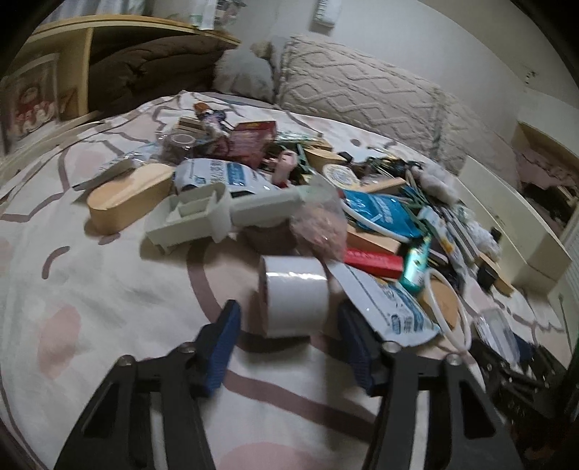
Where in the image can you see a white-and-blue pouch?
(389,309)

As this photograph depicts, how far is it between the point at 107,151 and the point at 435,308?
1.277 feet

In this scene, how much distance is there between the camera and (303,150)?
10.91 inches

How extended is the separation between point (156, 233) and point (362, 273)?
0.429 feet

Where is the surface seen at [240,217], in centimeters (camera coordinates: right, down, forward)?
(-3.0, -2.0, 13.7)

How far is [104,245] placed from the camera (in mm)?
118

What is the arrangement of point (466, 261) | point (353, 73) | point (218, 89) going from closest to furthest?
point (466, 261) → point (353, 73) → point (218, 89)

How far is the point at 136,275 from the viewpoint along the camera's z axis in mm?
114

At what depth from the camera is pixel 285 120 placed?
1.513ft

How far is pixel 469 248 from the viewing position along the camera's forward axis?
8.81 inches

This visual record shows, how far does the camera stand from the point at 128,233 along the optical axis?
13.6 centimetres

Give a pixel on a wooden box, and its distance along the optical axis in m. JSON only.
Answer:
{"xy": [130, 197], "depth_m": 0.132}

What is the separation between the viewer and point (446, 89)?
621mm

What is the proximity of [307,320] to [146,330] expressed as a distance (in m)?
0.085

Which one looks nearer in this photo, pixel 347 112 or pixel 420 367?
pixel 420 367

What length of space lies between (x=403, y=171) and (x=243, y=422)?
1.330 ft

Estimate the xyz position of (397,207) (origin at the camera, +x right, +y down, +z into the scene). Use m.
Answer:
(0.108, -0.040, 0.198)

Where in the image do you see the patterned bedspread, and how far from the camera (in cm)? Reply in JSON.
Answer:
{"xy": [108, 289], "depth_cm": 9.9}

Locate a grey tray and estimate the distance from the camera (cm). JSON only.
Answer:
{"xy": [187, 221], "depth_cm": 12.0}

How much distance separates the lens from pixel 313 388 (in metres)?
0.095

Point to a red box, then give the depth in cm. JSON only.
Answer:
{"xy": [373, 261], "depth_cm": 15.4}
